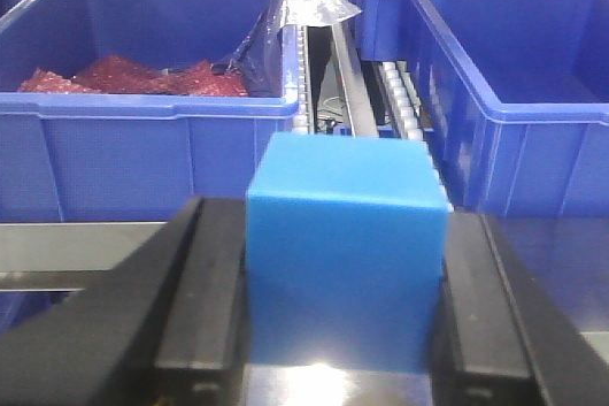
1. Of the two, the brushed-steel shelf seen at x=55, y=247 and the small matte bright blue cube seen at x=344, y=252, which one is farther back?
brushed-steel shelf
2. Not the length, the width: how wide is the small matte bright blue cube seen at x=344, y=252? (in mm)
32
